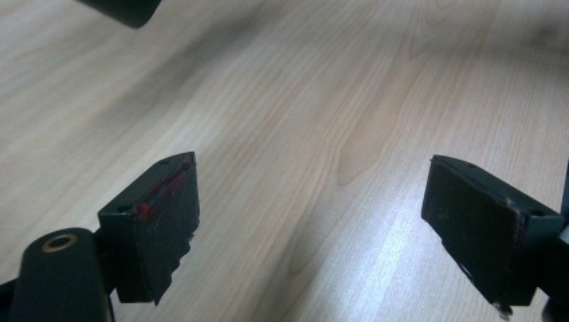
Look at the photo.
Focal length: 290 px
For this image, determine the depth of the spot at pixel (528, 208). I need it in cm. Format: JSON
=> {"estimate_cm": 6.5}
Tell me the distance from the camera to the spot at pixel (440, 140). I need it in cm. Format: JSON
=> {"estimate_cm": 19.6}
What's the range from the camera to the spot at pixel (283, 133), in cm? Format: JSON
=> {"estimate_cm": 18.7}
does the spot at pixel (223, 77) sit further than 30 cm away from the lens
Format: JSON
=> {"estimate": false}
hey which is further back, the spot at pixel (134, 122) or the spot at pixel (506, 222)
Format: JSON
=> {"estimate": "spot at pixel (134, 122)"}
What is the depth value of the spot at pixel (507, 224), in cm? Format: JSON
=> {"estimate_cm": 6.6}
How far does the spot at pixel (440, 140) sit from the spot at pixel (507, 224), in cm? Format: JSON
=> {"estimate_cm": 14.4}
